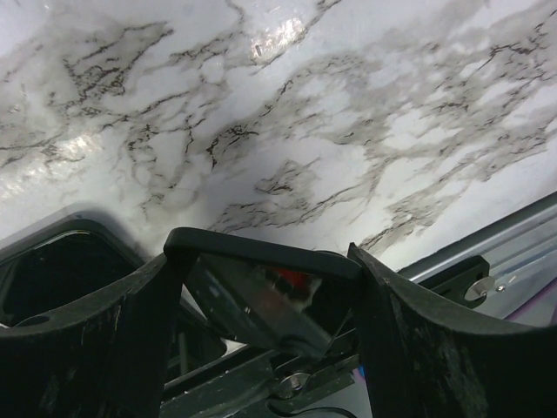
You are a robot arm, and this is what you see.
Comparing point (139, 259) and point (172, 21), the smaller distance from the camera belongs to point (172, 21).
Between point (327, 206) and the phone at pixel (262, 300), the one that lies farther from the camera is point (327, 206).
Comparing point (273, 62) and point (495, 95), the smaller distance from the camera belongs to point (273, 62).
